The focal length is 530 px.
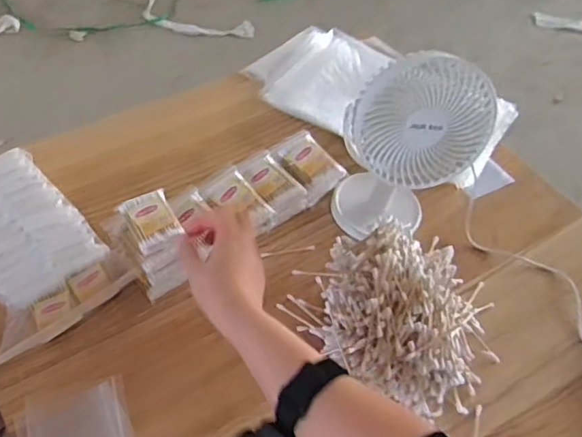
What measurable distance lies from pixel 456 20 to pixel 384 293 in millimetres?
1901

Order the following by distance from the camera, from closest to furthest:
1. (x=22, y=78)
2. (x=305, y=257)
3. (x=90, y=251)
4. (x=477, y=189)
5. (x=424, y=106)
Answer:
(x=90, y=251) → (x=424, y=106) → (x=305, y=257) → (x=477, y=189) → (x=22, y=78)

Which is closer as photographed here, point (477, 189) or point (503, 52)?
point (477, 189)

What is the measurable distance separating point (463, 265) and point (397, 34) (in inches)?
67.29

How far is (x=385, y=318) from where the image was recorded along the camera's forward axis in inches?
21.43

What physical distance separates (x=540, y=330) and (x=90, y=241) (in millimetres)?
526

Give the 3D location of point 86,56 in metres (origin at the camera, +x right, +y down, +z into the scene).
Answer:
(-0.691, -0.537, 1.749)

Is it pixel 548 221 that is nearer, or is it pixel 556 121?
pixel 548 221

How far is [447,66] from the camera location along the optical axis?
604 millimetres

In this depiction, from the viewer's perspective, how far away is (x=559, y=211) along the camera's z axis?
819 millimetres

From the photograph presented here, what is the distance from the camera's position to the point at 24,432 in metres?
0.479

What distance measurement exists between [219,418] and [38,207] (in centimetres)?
30.7

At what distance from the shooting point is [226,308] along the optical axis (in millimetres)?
455

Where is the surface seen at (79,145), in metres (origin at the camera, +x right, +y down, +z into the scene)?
(-0.329, -0.112, 0.794)

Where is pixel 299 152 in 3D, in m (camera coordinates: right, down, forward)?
(0.006, -0.084, 0.723)

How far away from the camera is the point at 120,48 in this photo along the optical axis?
70.91 inches

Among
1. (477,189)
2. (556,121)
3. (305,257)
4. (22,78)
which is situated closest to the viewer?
(305,257)

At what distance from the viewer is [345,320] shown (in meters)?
0.589

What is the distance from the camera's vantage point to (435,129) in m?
0.610

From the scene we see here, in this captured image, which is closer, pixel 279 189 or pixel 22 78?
pixel 279 189

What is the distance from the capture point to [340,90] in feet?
2.917

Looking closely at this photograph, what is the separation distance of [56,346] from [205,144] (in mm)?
381

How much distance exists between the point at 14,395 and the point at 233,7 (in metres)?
1.696
